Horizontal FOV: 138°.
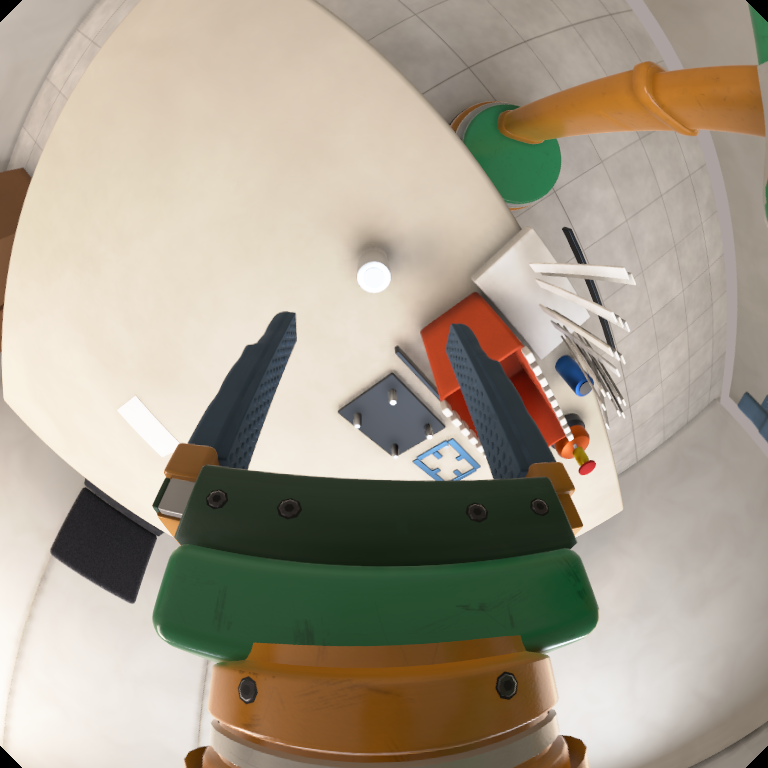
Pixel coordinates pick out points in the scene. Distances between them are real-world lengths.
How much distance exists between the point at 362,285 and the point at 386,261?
4.9 centimetres

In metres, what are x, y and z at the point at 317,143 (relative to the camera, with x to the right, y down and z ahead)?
(-0.093, -0.338, 0.351)

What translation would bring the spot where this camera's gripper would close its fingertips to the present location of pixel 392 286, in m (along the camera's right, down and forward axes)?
(0.019, -0.125, 0.319)

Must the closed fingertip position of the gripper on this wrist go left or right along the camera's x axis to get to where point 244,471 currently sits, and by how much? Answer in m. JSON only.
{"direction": "left", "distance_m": 0.024}

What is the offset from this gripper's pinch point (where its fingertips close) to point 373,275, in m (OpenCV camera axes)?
(-0.007, -0.108, 0.219)

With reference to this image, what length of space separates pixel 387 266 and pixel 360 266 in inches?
1.35

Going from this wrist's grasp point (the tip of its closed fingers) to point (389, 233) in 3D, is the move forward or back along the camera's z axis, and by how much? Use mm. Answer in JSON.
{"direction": "forward", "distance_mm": 270}

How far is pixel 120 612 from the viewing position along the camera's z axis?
1005 mm

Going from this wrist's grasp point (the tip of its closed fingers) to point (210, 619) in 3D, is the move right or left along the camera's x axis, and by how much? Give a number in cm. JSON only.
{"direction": "left", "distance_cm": 2.1}

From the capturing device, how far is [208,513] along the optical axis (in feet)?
0.168

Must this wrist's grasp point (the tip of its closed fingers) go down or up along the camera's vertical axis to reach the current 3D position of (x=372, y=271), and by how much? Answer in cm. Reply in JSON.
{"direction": "up", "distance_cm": 11.3}

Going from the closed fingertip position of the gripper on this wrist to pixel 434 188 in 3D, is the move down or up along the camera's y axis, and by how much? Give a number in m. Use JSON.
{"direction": "up", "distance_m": 0.255}

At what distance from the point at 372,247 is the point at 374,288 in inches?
3.37

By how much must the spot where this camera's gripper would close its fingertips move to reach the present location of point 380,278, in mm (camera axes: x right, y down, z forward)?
(1, -105, 221)

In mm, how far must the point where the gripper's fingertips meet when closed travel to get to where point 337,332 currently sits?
374

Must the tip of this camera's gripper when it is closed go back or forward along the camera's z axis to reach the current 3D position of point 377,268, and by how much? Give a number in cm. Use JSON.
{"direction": "forward", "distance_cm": 21.3}

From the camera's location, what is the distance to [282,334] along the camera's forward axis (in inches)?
5.33

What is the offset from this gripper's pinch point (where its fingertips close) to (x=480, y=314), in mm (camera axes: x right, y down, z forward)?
(144, -71, 267)

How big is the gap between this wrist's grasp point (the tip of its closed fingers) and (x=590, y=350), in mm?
311

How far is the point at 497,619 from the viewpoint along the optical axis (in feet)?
0.129
